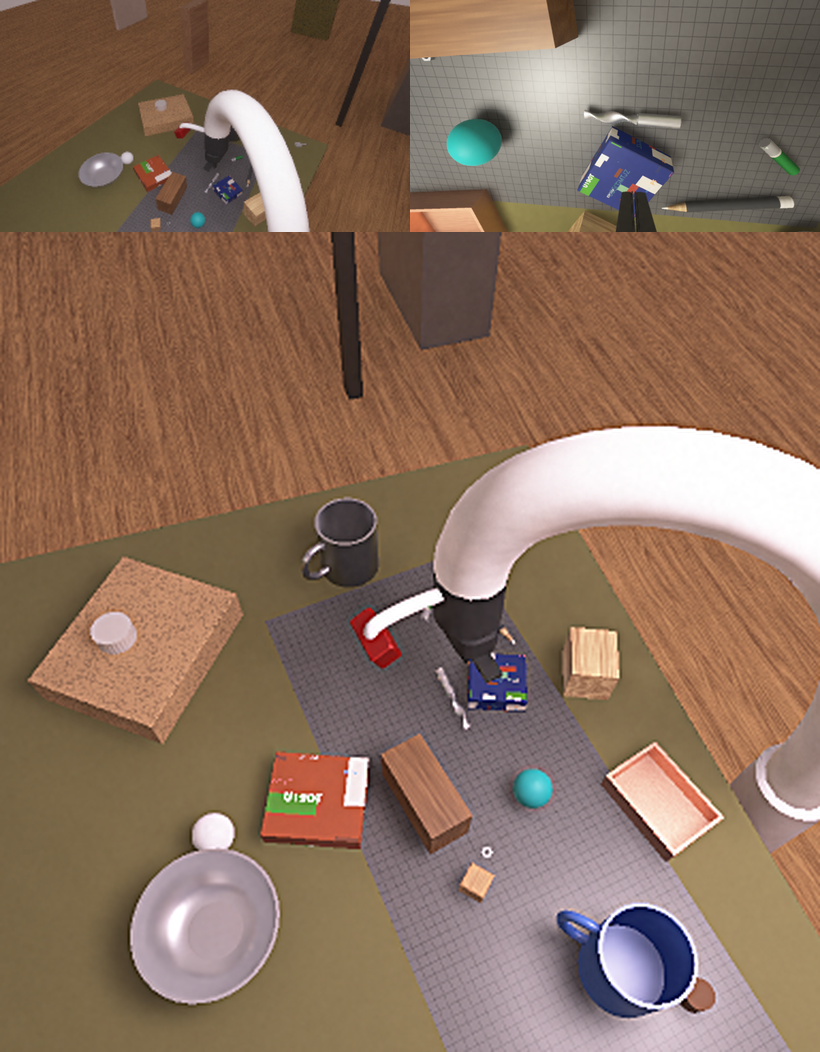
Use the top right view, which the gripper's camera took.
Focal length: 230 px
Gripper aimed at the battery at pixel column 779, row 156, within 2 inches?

no

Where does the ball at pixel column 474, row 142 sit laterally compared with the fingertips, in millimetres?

Maybe 130 millimetres left.

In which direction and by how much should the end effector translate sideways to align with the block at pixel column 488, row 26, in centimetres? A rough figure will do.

Best guess: 8 centimetres left.

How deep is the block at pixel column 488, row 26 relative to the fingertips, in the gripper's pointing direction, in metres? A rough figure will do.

Approximately 0.04 metres.

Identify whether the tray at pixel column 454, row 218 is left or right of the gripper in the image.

That's left.

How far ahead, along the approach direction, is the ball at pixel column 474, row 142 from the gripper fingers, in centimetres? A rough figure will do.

6 centimetres or so.

